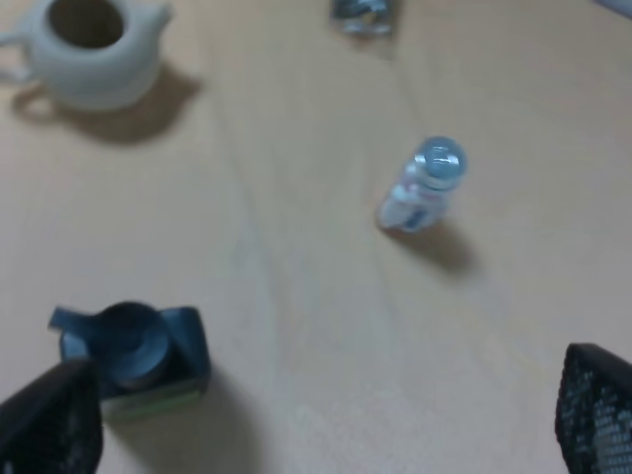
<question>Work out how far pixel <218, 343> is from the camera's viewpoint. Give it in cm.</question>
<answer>37.7 cm.</answer>
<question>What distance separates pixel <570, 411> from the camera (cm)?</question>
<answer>I'd say 10.6 cm.</answer>
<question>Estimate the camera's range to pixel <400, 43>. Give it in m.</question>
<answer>I'd estimate 0.488 m.</answer>
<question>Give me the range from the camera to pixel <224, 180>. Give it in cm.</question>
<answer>Approximately 41.6 cm.</answer>
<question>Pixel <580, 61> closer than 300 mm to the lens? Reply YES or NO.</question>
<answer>NO</answer>
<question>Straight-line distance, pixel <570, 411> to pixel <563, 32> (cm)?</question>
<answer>Best guess: 49.8 cm.</answer>
